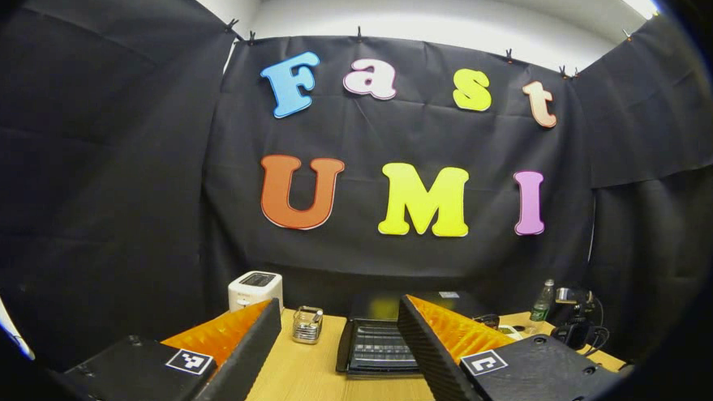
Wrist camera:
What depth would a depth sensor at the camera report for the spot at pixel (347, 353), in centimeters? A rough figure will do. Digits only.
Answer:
43
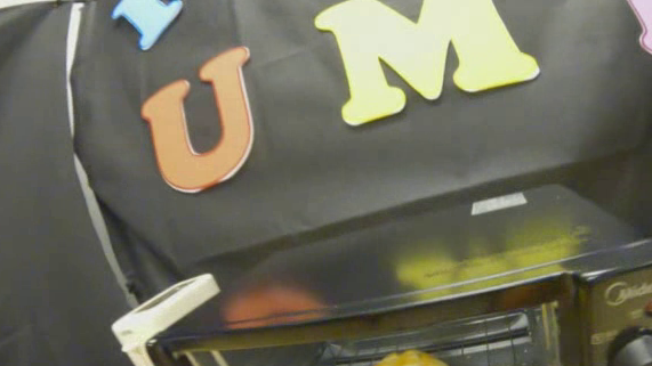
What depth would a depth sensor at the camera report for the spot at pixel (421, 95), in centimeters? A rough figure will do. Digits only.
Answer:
61
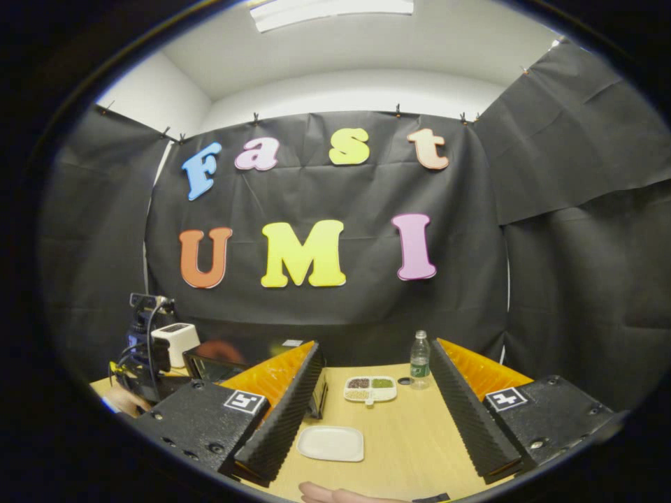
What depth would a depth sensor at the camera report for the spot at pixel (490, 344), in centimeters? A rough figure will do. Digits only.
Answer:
75
